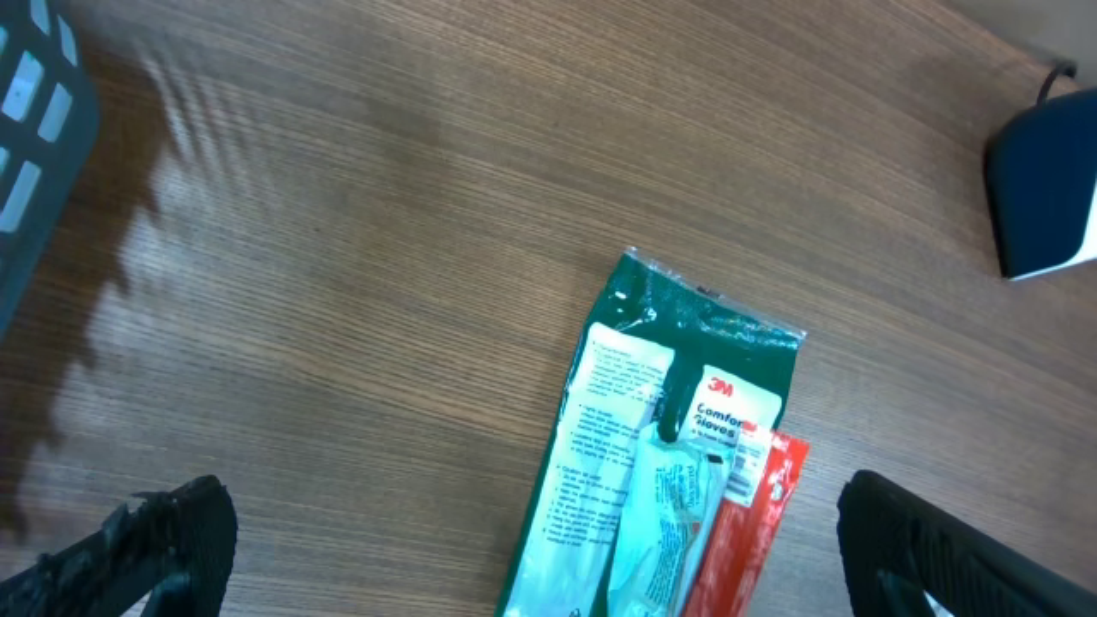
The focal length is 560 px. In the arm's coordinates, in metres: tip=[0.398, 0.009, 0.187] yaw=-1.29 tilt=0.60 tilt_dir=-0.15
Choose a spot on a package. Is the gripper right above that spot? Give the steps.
Package: pixel (683, 468)
Where the gripper would land: (442, 404)
Gap right in the picture ≈ 0.124 m
Gap up in the picture ≈ -0.034 m
Picture right, in the arm's axes = (cos(yaw), sin(yaw)) = (cos(-1.29), sin(-1.29)) = (0.277, -0.961)
Picture up, in the arm's axes = (-sin(yaw), cos(yaw)) = (0.961, 0.277)
Move = gap right × picture right + gap up × picture up = 0.124 × (0.277, -0.961) + (-0.034) × (0.961, 0.277) = (0.002, -0.129) m
Goal = tip + move = (0.398, 0.009) + (0.002, -0.129) = (0.400, -0.120) m
Distance to move = √(0.002² + (-0.129)²) = 0.129 m
Lined up (within 0.02 m)? 0.129 ≥ 0.02, so no
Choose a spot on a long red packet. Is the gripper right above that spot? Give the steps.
Long red packet: pixel (744, 528)
Where the gripper would land: (442, 404)
Gap right in the picture ≈ 0.166 m
Gap up in the picture ≈ -0.070 m
Picture right, in the arm's axes = (cos(yaw), sin(yaw)) = (cos(-1.29), sin(-1.29)) = (0.277, -0.961)
Picture up, in the arm's axes = (-sin(yaw), cos(yaw)) = (0.961, 0.277)
Move = gap right × picture right + gap up × picture up = 0.166 × (0.277, -0.961) + (-0.070) × (0.961, 0.277) = (-0.021, -0.179) m
Goal = tip + move = (0.398, 0.009) + (-0.021, -0.179) = (0.377, -0.170) m
Distance to move = √((-0.021)² + (-0.179)²) = 0.180 m
Lined up (within 0.02 m)? 0.180 ≥ 0.02, so no
